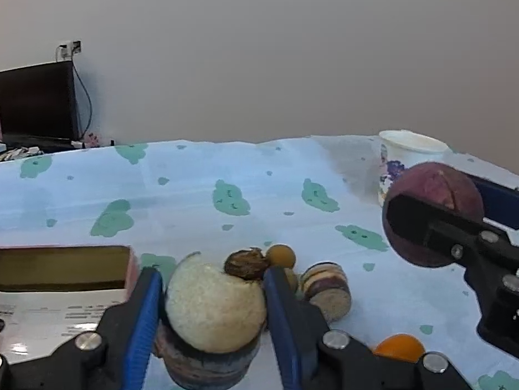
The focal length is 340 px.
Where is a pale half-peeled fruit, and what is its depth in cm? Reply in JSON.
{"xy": [217, 313], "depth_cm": 10.2}
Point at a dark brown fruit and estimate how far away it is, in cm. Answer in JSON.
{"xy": [436, 182], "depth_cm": 12.0}
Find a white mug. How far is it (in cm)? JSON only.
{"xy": [405, 150], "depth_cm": 36.0}
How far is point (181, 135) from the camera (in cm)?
157.9
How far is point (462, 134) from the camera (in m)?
1.084
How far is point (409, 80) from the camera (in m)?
1.113
